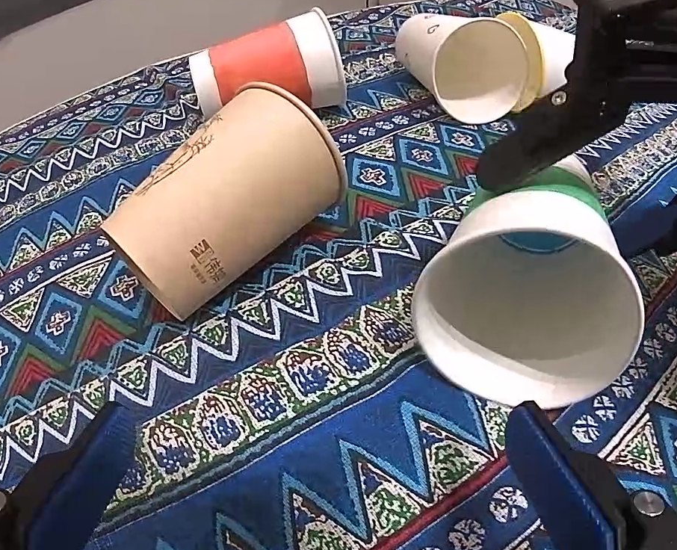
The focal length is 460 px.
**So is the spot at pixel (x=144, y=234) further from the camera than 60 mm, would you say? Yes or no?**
Yes.

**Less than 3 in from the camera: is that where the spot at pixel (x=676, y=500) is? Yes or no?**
No.

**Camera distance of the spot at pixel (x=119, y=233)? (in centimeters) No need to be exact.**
Roughly 15 cm.

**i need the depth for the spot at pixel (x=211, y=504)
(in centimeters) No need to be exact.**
Roughly 13 cm.

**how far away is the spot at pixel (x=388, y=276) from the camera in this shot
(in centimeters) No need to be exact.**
Roughly 20 cm.

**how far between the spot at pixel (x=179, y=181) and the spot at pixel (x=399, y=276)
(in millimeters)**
Roughly 98 mm.

